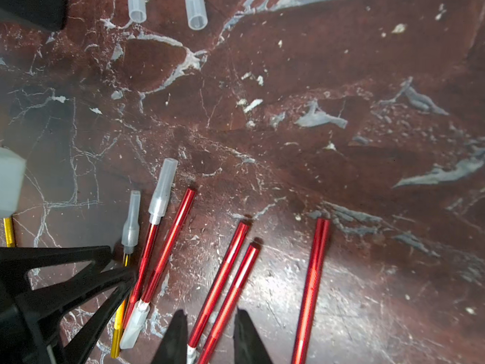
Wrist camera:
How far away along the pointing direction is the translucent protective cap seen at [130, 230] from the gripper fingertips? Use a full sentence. The approach depth from the fingertips to the translucent protective cap seen at [130, 230] is about 0.096 meters.
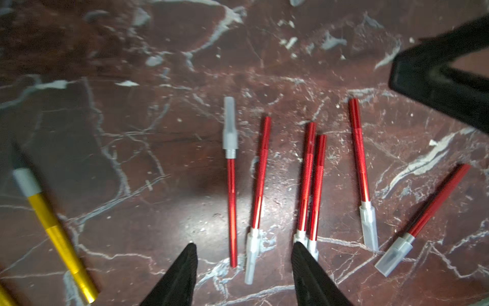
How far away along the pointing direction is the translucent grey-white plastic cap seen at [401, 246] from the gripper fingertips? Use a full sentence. The approach depth from the fingertips to the translucent grey-white plastic cap seen at [401, 246] is about 0.054 meters.
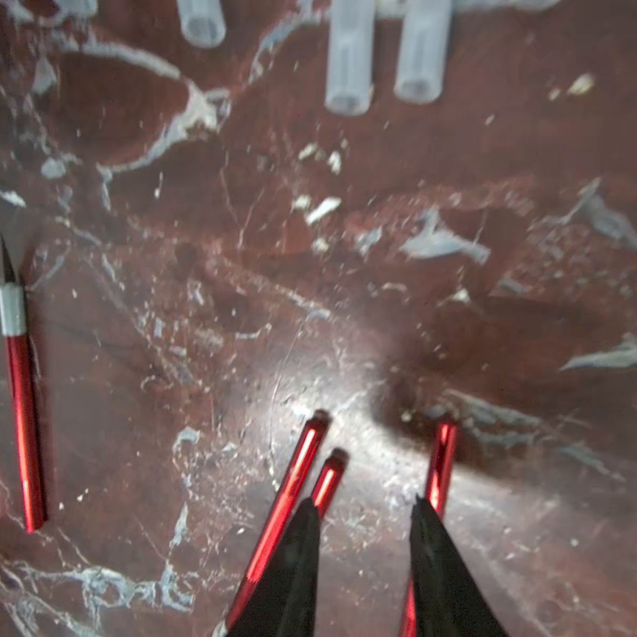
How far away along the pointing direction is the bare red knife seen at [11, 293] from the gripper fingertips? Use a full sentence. The approach depth from the fingertips to the bare red knife seen at [11, 293] is about 0.083 meters.
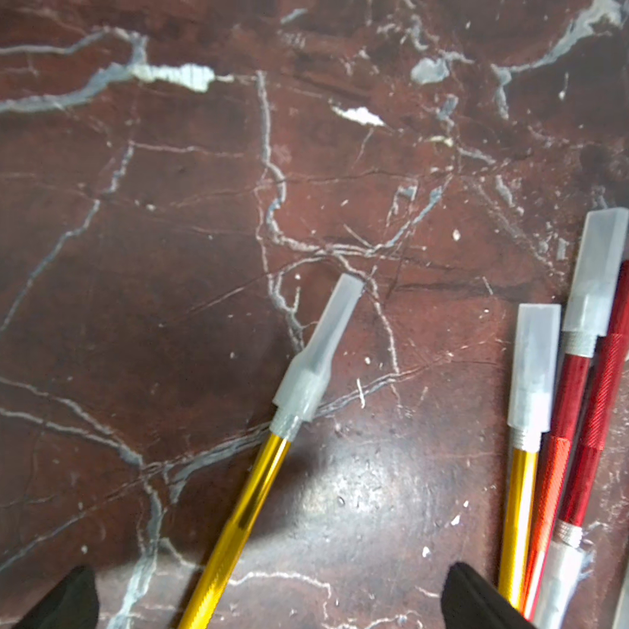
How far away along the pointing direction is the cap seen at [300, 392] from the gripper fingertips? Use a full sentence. The approach depth from the fingertips to the cap seen at [300, 392] is about 0.040 meters.
